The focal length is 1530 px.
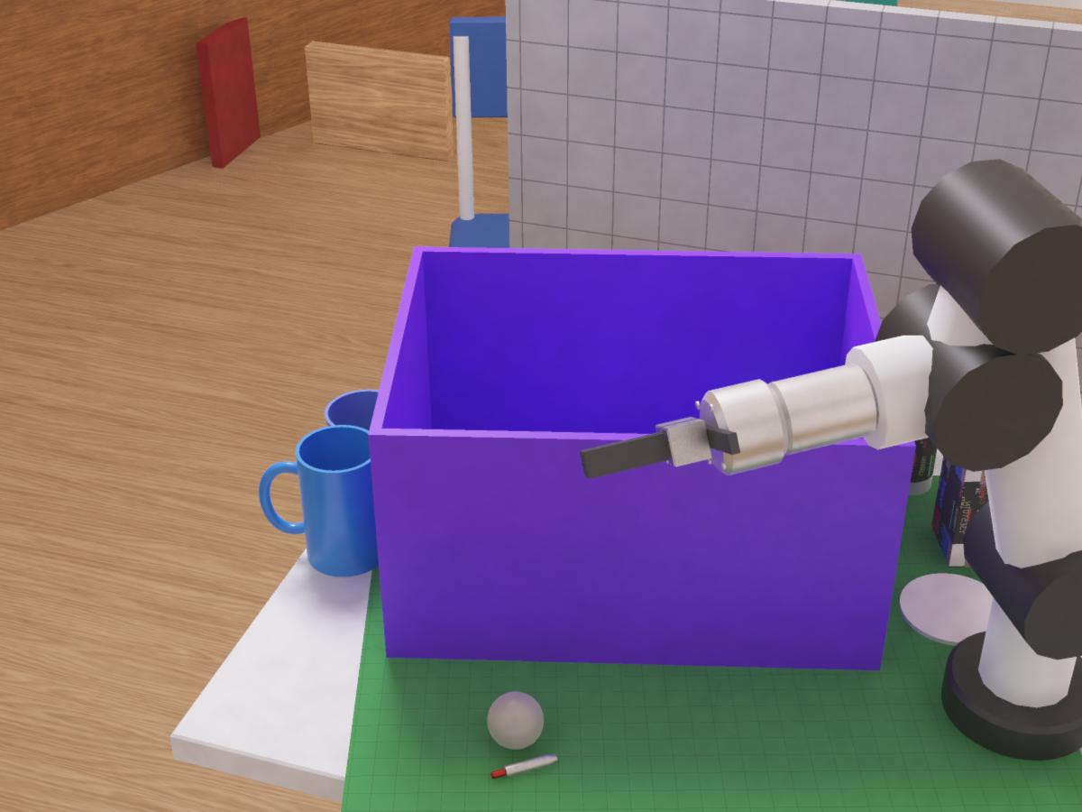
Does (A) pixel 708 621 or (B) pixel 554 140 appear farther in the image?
(B) pixel 554 140

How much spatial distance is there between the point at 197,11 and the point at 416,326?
3047 mm

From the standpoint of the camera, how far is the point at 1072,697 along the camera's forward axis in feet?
3.79

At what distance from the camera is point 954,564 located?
52.58 inches

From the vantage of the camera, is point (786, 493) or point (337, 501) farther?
point (337, 501)

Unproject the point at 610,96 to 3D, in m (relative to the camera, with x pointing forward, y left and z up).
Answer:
(1.688, -0.077, 0.342)

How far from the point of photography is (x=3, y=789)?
7.678 feet

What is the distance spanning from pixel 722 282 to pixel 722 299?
0.058ft

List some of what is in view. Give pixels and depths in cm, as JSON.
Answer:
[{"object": "coaster", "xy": [946, 606], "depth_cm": 128.9}, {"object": "plug", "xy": [525, 766], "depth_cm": 113.5}]

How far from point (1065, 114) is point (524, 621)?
786mm

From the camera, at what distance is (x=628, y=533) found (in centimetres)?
116.4

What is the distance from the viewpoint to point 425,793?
1123mm

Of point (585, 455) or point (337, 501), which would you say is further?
point (337, 501)

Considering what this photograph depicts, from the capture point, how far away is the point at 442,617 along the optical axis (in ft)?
4.00

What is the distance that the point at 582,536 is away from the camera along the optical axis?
1.17 metres

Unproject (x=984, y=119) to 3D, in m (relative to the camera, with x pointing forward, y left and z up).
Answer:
(1.571, -0.456, 0.295)

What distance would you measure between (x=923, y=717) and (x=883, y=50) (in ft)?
2.35

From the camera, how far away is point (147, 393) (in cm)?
327.6
